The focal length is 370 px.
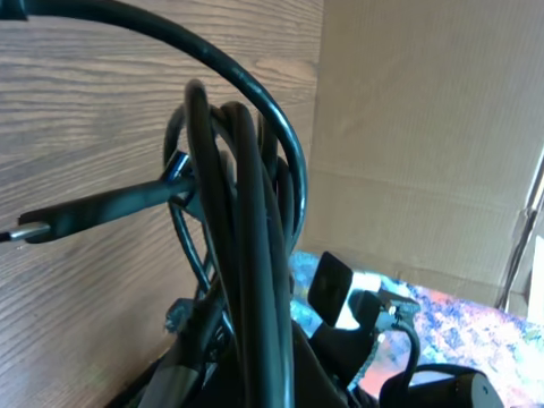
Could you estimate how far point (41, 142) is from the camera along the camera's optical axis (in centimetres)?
28.4

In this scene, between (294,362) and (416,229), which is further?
(416,229)

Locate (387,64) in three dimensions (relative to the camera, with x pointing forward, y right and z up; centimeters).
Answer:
(68.7, 21.6, 26.3)

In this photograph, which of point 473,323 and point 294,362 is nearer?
point 294,362

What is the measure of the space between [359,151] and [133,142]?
51.3 centimetres

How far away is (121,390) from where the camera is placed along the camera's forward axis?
431 millimetres

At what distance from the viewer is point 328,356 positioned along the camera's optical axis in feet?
0.83

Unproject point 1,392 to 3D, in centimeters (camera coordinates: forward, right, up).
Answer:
(29.9, -22.1, -15.4)

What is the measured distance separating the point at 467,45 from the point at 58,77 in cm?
62.4

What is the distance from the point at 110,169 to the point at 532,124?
0.65m

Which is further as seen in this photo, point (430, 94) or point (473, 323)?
point (473, 323)

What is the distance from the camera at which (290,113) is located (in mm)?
680

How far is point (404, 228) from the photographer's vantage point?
77.0cm

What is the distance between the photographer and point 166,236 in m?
0.44

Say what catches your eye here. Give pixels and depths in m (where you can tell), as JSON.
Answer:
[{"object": "cables", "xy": [241, 228]}, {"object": "cardboard wall", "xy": [444, 136], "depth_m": 0.678}]

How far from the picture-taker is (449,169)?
69.3 centimetres

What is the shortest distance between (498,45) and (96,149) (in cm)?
63.1

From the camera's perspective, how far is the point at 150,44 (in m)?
0.36
